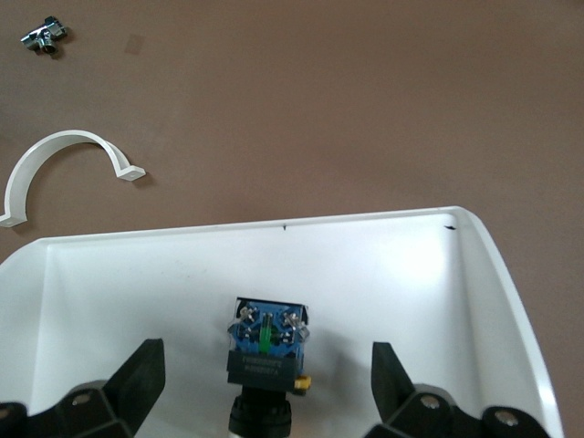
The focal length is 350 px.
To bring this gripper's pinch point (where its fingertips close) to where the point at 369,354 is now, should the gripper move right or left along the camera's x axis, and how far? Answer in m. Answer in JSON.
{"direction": "right", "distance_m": 0.051}

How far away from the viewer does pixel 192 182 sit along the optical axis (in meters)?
0.448

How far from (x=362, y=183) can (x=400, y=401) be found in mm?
325

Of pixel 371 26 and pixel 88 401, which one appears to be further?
pixel 371 26

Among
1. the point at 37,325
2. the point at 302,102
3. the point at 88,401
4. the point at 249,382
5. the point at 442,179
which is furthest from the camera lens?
the point at 302,102

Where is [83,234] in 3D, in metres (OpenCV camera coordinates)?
(-0.274, 0.018, 0.455)

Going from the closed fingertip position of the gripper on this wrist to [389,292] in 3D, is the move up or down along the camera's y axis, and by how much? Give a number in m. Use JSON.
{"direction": "up", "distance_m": 0.020}

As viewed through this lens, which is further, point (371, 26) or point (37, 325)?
point (371, 26)

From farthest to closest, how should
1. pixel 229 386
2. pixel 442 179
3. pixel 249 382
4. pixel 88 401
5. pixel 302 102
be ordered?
pixel 302 102
pixel 442 179
pixel 229 386
pixel 249 382
pixel 88 401

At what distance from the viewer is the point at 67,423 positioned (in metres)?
0.096

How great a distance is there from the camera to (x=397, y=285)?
19.2 cm

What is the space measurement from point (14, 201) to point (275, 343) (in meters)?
0.470

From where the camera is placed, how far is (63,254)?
0.760ft

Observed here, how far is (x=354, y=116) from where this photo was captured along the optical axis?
0.435m

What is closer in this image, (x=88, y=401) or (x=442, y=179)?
(x=88, y=401)

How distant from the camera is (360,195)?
415 millimetres

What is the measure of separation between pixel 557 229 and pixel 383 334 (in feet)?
1.016

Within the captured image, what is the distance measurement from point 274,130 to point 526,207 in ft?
1.000

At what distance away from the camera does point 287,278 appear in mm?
203

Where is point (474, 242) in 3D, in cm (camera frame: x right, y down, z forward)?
(9.3, 1.1, 18.2)

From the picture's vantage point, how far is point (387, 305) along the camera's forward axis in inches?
7.55

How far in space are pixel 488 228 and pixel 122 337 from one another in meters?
0.371

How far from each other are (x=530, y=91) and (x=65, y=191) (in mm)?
599

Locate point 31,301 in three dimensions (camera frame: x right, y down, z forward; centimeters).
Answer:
(-16.9, 5.2, 22.5)

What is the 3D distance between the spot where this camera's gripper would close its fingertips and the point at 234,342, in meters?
0.020

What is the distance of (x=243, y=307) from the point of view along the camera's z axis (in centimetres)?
17.8

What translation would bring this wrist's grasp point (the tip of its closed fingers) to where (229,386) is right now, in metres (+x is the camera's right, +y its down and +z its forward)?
(-0.026, 0.033, 0.033)
